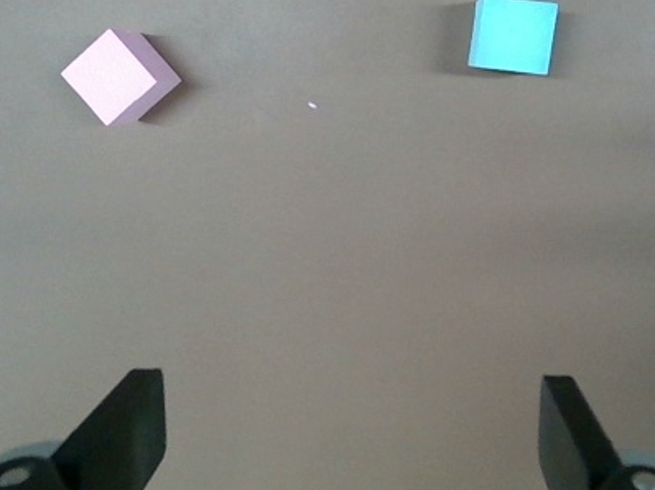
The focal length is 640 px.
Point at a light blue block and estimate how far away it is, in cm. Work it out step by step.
Pixel: (514, 28)
Edges: (474, 30), (551, 39)
Size in pixels = √((551 − 474)² + (39 − 30)²) = 78 px
Actual size ≈ 6.4 cm
Depth = focal length × actual size / size in pixels = 640 × 6.4 / 78 = 52.5 cm
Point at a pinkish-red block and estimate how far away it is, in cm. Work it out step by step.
Pixel: (119, 76)
Edges: (92, 44), (149, 109)
Size in pixels = √((149 − 92)² + (109 − 44)²) = 86 px
Actual size ≈ 7.1 cm
Depth = focal length × actual size / size in pixels = 640 × 7.1 / 86 = 52.8 cm
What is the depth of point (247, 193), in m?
0.617
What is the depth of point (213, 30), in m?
0.594
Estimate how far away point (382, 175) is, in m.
0.610
